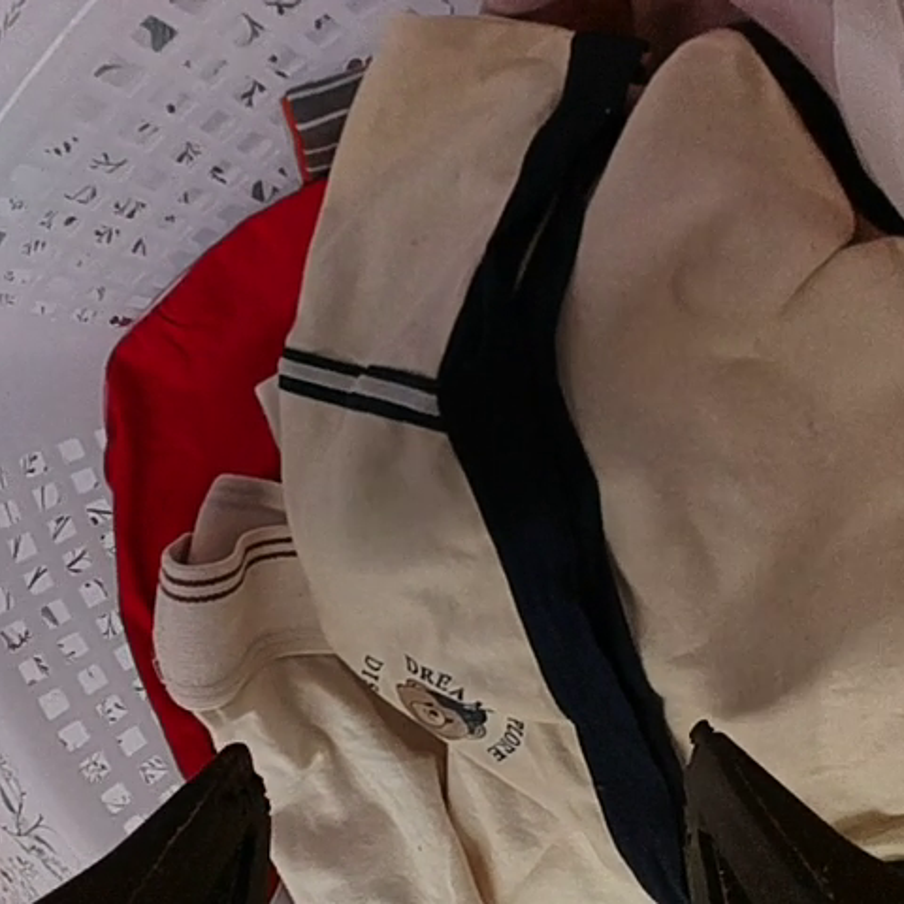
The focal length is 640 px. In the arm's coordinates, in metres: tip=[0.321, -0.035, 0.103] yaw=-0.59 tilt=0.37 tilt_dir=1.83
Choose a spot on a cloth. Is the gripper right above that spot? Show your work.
Cloth: at (833, 513)
Going straight down, the gripper lands at: (510, 697)
Gap right in the picture ≈ 0.054 m
Gap up in the picture ≈ 0.040 m
Picture right, in the arm's axes = (cos(yaw), sin(yaw)) = (cos(-0.59), sin(-0.59)) = (0.831, -0.556)
Picture up, in the arm's axes = (-sin(yaw), cos(yaw)) = (0.556, 0.831)
Move = gap right × picture right + gap up × picture up = 0.054 × (0.831, -0.556) + 0.040 × (0.556, 0.831) = (0.067, 0.003) m
Goal = tip + move = (0.321, -0.035) + (0.067, 0.003) = (0.388, -0.032) m
Distance to move = √(0.067² + 0.003²) = 0.067 m
Lined up (within 0.02 m)? 0.067 ≥ 0.02, so no
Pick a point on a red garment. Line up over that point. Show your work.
Red garment: at (185, 415)
Going straight down, the gripper lands at: (510, 697)
Gap right in the picture ≈ -0.097 m
Gap up in the picture ≈ 0.048 m
Picture right, in the arm's axes = (cos(yaw), sin(yaw)) = (cos(-0.59), sin(-0.59)) = (0.831, -0.556)
Picture up, in the arm's axes = (-sin(yaw), cos(yaw)) = (0.556, 0.831)
Move = gap right × picture right + gap up × picture up = -0.097 × (0.831, -0.556) + 0.048 × (0.556, 0.831) = (-0.054, 0.094) m
Goal = tip + move = (0.321, -0.035) + (-0.054, 0.094) = (0.267, 0.059) m
Distance to move = √((-0.054)² + 0.094²) = 0.108 m
Already lined up (within 0.02 m)? 0.108 ≥ 0.02, so no
